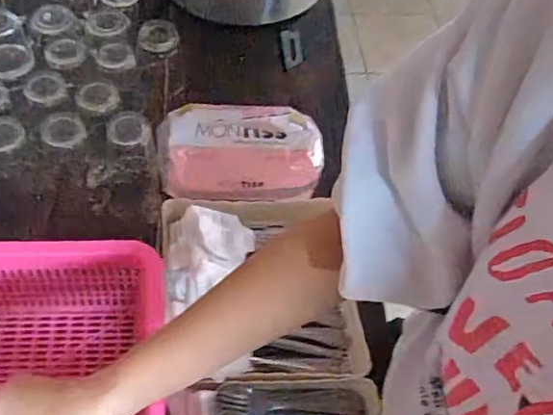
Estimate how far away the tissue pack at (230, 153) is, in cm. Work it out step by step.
Edge pixels: (156, 152), (324, 152)
Physical size ~ 20.9 cm
Size in the image = 324 - 156 = 168 px
Focal length ~ 550 px
Distance = focal length * physical size / size in the image = 550 * 20.9 / 168 = 68.4 cm
